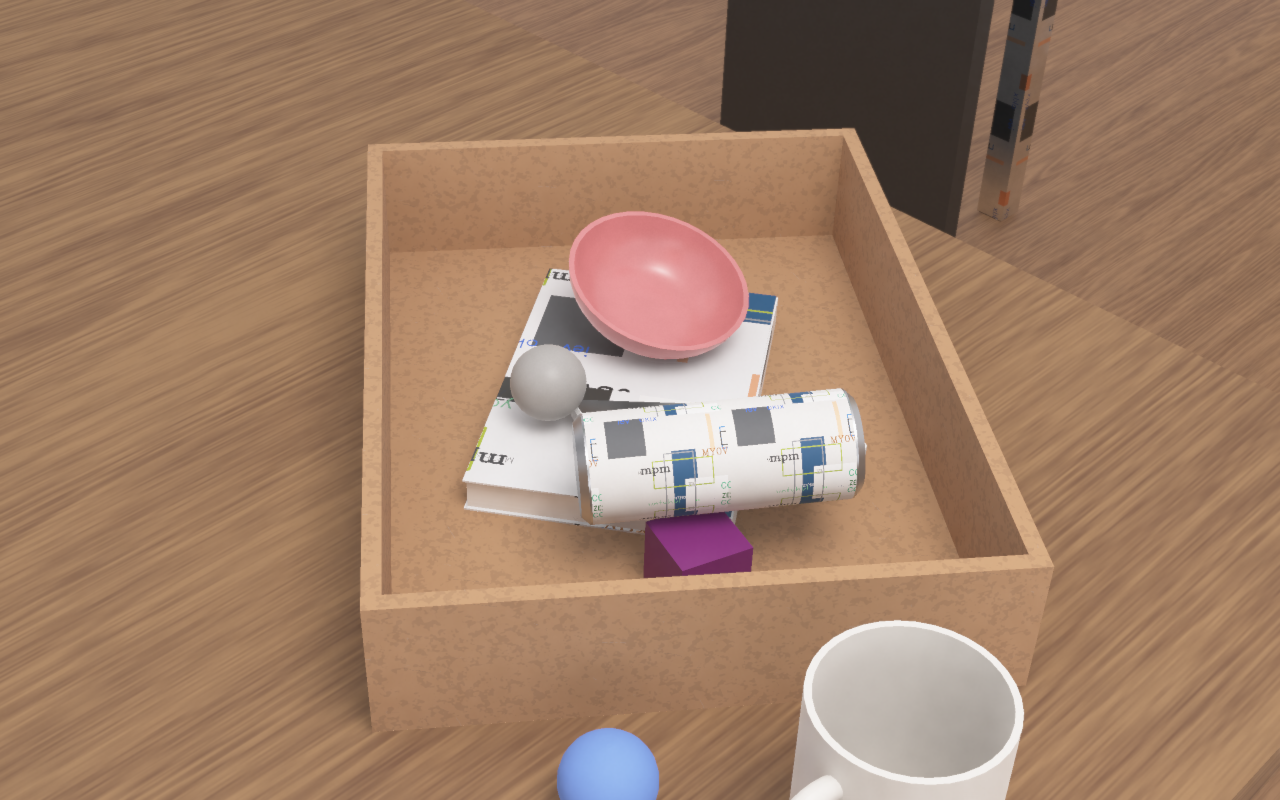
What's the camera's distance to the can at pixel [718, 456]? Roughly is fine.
It's 78 centimeters away.
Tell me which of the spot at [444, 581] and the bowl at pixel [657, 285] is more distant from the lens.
The bowl at pixel [657, 285] is farther.
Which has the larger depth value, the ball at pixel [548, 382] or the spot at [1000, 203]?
Probably the spot at [1000, 203].
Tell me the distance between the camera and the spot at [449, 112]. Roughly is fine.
Approximately 121 centimeters.
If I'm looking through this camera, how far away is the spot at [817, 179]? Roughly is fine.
The spot at [817, 179] sits about 106 centimeters away.
